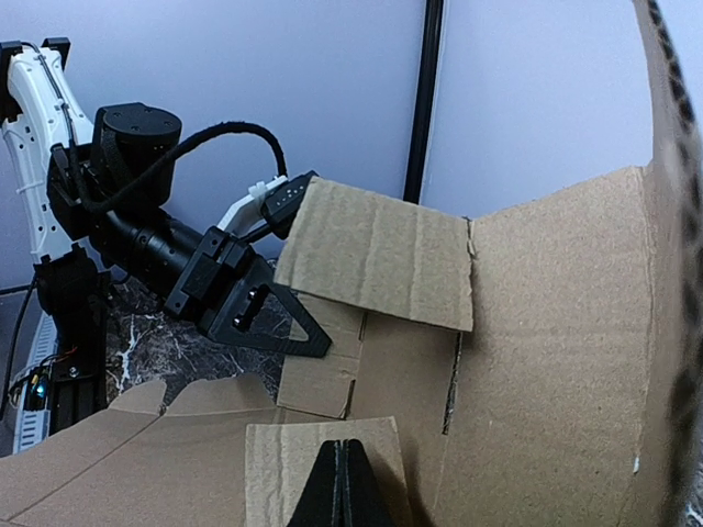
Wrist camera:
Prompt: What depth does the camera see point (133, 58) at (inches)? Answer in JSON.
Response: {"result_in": 20.3}

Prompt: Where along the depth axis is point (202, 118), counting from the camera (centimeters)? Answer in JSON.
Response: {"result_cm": 63.0}

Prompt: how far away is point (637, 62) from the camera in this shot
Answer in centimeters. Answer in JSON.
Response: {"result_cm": 40.2}

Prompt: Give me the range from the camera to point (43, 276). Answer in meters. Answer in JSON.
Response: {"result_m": 0.376}

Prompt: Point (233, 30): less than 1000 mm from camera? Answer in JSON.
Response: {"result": true}

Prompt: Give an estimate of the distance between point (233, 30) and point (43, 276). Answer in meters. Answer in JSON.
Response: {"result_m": 0.523}

